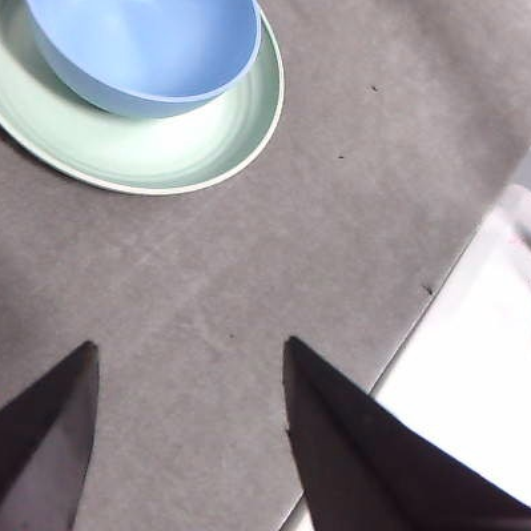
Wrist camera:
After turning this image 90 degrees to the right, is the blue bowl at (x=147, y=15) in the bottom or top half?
top
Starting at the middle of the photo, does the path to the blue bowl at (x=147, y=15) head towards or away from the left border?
towards
